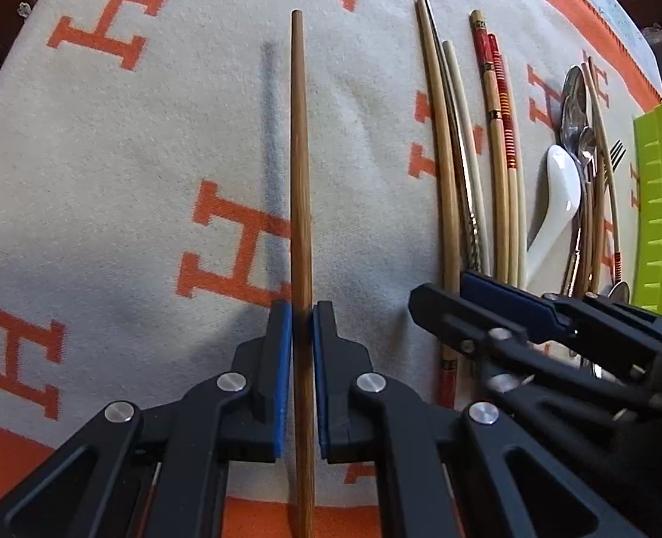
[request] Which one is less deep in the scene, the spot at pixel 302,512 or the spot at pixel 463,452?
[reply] The spot at pixel 463,452, it seems.
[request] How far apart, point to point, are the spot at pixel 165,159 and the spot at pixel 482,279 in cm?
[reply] Estimated: 13.6 centimeters.
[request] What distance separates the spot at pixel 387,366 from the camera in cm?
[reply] Approximately 15.4 centimeters.
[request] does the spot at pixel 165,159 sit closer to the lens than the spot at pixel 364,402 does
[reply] nope
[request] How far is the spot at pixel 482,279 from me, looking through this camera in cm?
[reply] It's about 15.1 centimeters away.
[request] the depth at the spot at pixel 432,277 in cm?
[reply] The camera is 16.1 centimeters from the spot at pixel 432,277.
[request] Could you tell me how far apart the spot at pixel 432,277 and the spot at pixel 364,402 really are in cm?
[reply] I get 9.5 centimeters.
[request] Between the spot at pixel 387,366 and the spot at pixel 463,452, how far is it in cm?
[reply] Roughly 8.4 centimeters in a straight line.
